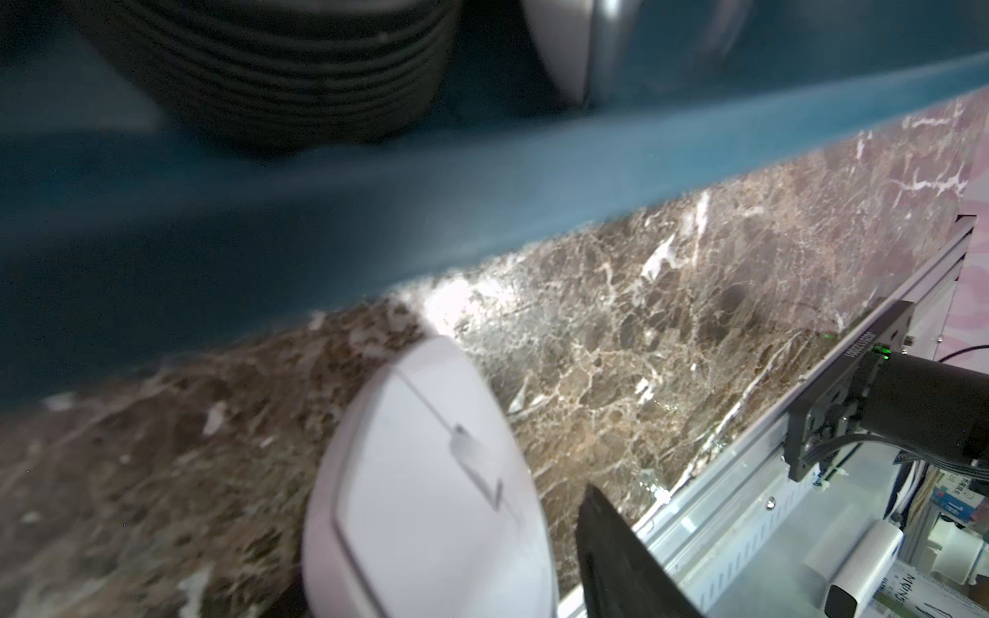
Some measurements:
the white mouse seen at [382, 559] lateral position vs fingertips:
left: 2.0cm
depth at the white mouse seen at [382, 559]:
6.9cm
